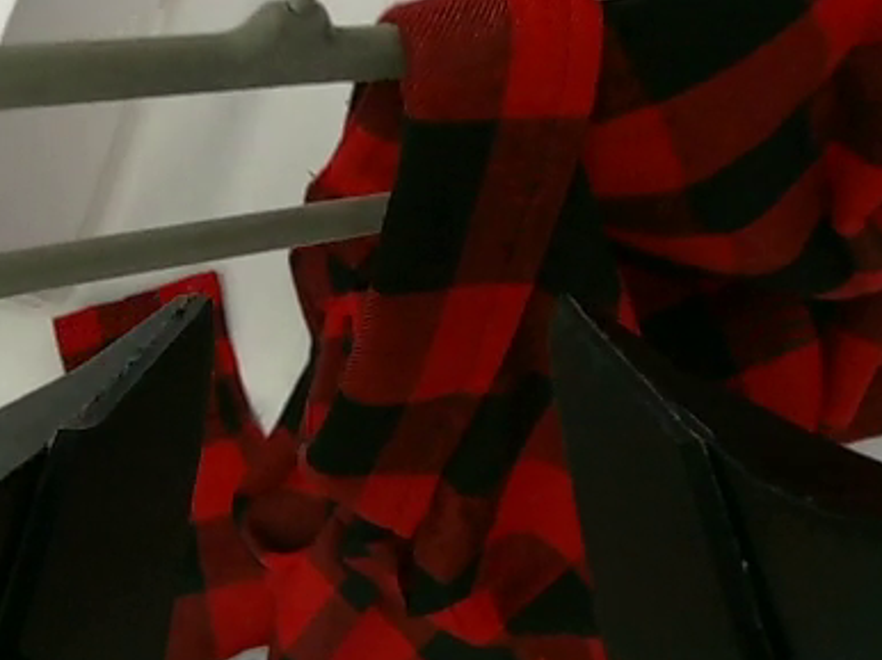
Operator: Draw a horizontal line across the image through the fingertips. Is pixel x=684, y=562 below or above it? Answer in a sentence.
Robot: Pixel x=684, y=562 appears below the fingertips in the image.
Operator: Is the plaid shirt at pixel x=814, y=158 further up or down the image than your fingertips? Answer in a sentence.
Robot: The plaid shirt at pixel x=814, y=158 is further up in the image.
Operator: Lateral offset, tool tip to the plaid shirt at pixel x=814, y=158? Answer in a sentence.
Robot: My estimate is 10.7 centimetres to the right.
